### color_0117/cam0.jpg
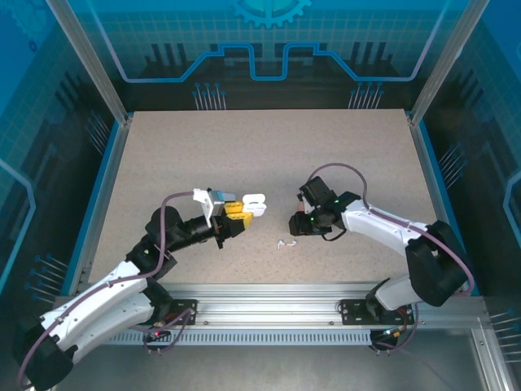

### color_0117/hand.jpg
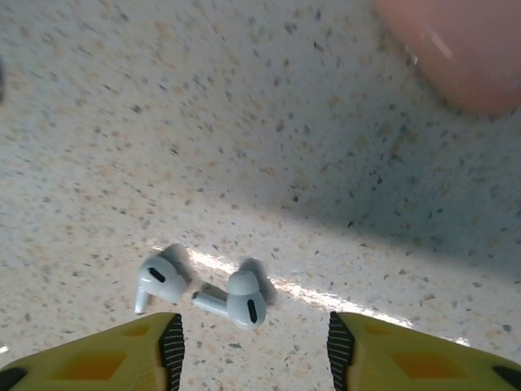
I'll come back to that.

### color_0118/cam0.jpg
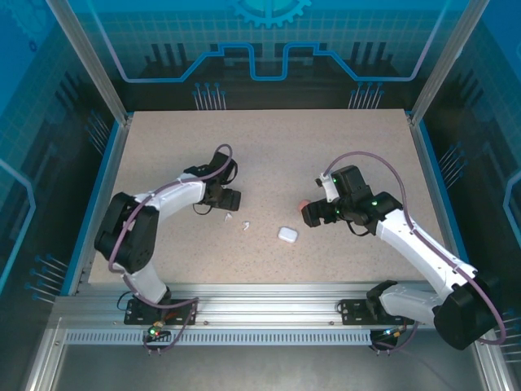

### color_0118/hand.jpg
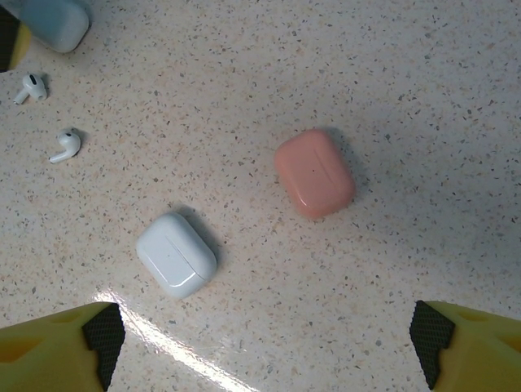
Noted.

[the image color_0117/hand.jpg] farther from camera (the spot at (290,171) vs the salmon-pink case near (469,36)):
The spot at (290,171)
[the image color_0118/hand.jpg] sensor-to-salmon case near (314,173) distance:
21.6 centimeters
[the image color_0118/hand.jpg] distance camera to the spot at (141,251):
23.0 centimeters
